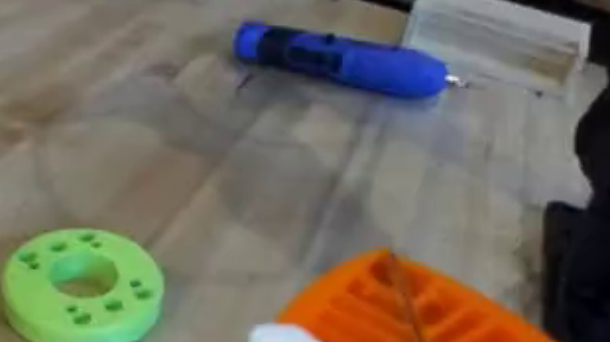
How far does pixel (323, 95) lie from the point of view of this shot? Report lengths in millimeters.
~703 mm
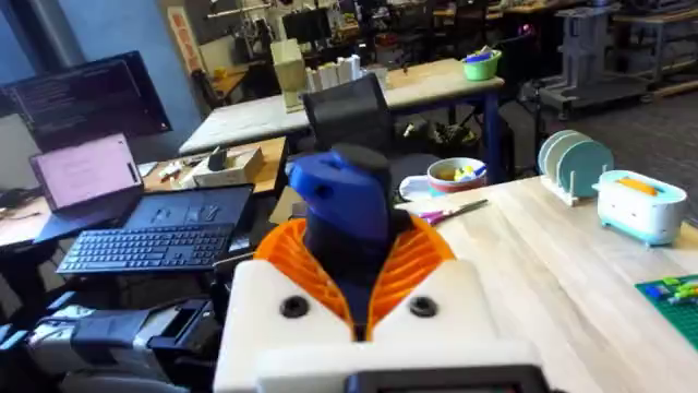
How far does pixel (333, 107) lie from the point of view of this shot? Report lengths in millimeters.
~2033 mm
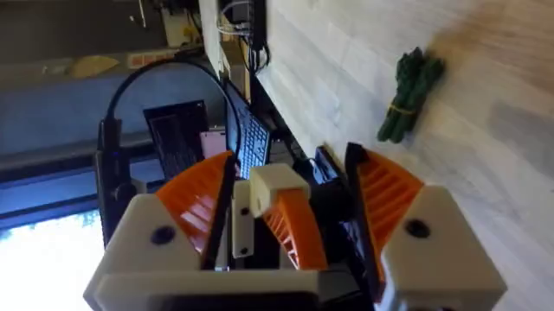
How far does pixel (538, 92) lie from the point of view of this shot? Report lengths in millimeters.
~213 mm
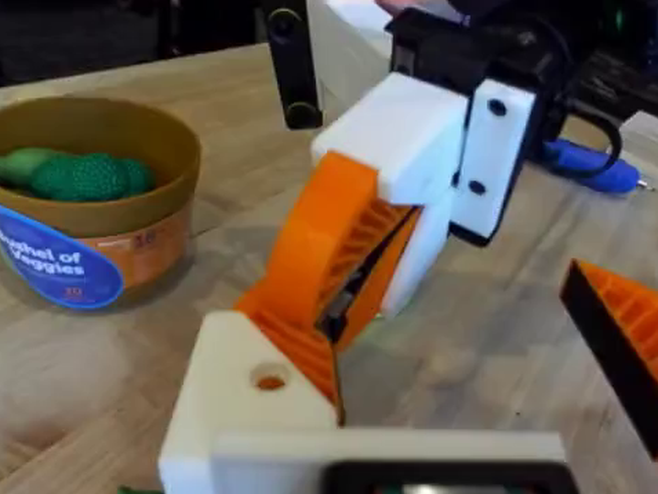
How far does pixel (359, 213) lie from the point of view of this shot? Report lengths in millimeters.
~139 mm
